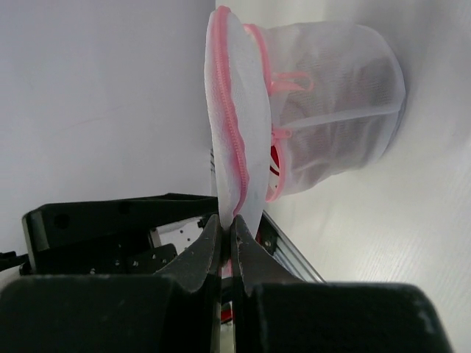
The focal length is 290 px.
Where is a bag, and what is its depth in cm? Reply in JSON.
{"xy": [333, 75], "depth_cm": 26.0}
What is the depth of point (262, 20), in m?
0.483
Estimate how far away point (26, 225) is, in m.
0.143
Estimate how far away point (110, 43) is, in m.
0.657
